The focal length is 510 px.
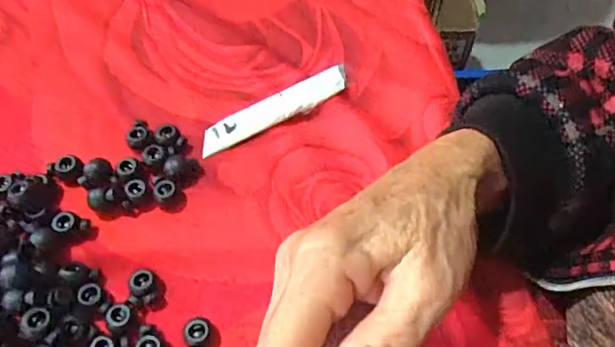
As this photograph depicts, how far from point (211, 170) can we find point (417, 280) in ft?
0.543

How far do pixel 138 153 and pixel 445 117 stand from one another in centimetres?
18.9

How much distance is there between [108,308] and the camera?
0.262 m

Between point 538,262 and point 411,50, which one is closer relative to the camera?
point 538,262

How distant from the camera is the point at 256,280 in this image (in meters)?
0.278

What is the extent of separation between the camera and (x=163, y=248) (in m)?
0.285

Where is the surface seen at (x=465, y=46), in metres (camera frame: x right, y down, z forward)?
(0.218, -0.175, 0.708)

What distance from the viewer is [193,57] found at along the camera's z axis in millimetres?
350

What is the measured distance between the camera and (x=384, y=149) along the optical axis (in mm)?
308

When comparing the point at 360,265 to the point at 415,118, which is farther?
the point at 415,118

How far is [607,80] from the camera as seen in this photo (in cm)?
26.6

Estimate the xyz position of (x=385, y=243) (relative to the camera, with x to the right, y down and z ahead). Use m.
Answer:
(0.028, 0.025, 0.183)

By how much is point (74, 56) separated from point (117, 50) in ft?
0.095

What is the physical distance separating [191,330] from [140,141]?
0.116 meters

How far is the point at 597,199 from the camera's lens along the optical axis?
10.55 inches

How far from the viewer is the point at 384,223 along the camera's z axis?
7.38 inches

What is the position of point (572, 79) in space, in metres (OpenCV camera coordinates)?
(0.135, -0.048, 0.261)

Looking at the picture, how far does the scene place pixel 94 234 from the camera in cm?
28.2

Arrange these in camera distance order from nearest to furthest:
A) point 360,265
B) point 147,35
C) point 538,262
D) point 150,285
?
point 360,265
point 150,285
point 538,262
point 147,35

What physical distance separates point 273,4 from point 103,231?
0.657ft

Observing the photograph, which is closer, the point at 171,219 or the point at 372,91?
the point at 171,219

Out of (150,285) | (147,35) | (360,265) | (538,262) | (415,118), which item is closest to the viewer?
(360,265)
